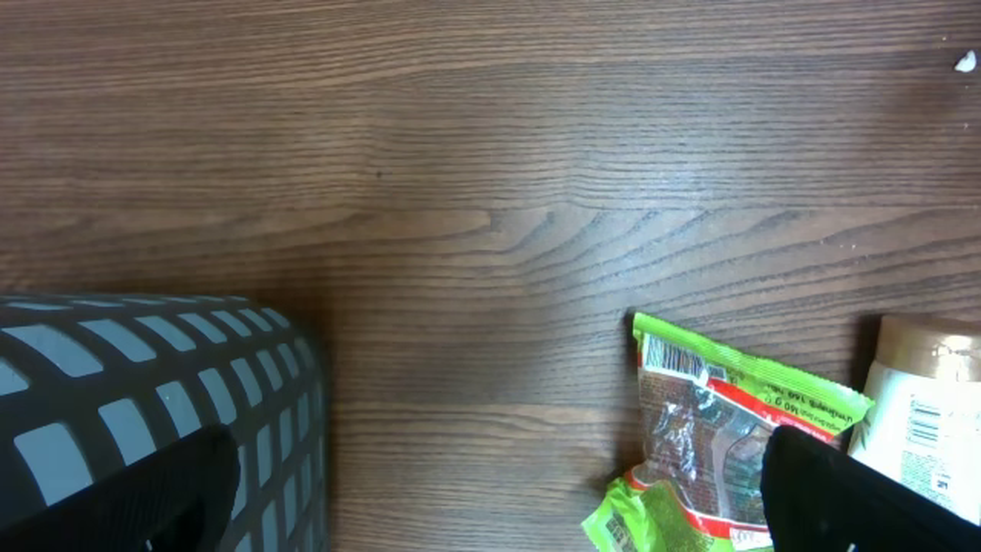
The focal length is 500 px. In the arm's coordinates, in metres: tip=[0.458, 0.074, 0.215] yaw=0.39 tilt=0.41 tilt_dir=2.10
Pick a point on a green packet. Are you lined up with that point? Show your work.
Green packet: pixel (682, 506)
Where the gripper would land: (511, 314)
Offset right in the picture ≈ 0.095 m
Offset up in the picture ≈ -0.097 m
Picture right, in the arm's axes = (cos(yaw), sin(yaw)) = (cos(0.39), sin(0.39)) = (0.925, 0.380)
Picture up, in the arm's axes = (-sin(yaw), cos(yaw)) = (-0.380, 0.925)
Move = offset right · picture right + offset up · picture up = 0.095 · (0.925, 0.380) + (-0.097) · (-0.380, 0.925) = (0.125, -0.054) m
Target = tip + move = (0.458, 0.074) + (0.125, -0.054) = (0.583, 0.020) m
Distance to move = √(0.125² + (-0.054)²) = 0.136 m
Lined up (within 0.02 m)? 0.136 ≥ 0.02, so no
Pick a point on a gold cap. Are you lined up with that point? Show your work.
Gold cap: pixel (928, 347)
Where the gripper would land: (511, 314)
Offset right in the picture ≈ 0.223 m
Offset up in the picture ≈ -0.008 m
Picture right, in the arm's axes = (cos(yaw), sin(yaw)) = (cos(0.39), sin(0.39)) = (0.925, 0.380)
Picture up, in the arm's axes = (-sin(yaw), cos(yaw)) = (-0.380, 0.925)
Move = offset right · picture right + offset up · picture up = 0.223 · (0.925, 0.380) + (-0.008) · (-0.380, 0.925) = (0.209, 0.077) m
Target = tip + move = (0.458, 0.074) + (0.209, 0.077) = (0.667, 0.151) m
Distance to move = √(0.209² + 0.077²) = 0.223 m
Lined up (within 0.02 m)? 0.223 ≥ 0.02, so no
